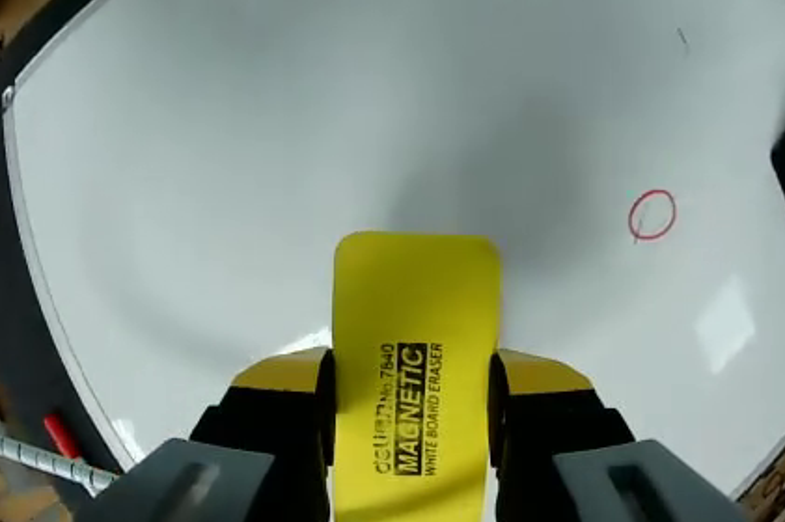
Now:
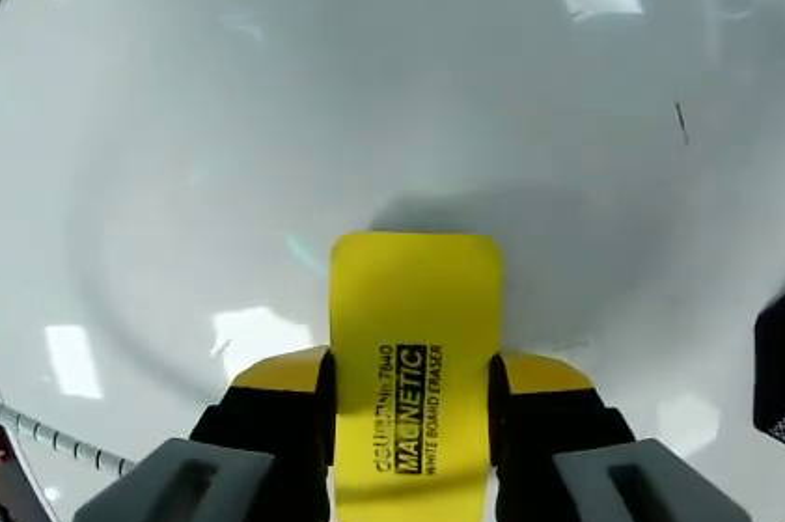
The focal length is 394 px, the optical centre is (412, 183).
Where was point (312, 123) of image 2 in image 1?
[474, 95]
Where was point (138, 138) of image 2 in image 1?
[309, 149]
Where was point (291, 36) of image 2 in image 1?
[427, 36]
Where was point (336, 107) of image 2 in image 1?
[486, 79]
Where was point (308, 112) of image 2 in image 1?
[468, 88]
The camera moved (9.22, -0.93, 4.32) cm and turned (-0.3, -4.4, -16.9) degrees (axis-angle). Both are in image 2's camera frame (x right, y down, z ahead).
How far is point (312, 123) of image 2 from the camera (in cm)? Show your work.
Same point in image 1: (474, 95)
Lens distortion: small
Corrected for the turn = (474, 95) rotated by (0.3, 4.4, 16.9) degrees = (529, 118)
Parallax in x = 529 - 312 = 217 px
Pixels from centre = 529 - 412 = 117 px
Depth = (focal length * move right - pixels from centre * move ahead) / parallax = (394 * 9.22 - 117 * 4.32) / 217 = (3632.68 - 505.44) / 217 = 3127.24 / 217 = 14.4 cm
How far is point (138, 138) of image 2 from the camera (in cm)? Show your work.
Same point in image 1: (309, 149)
Lens distortion: too large to triangulate
Estimated depth ≈ 14.2 cm
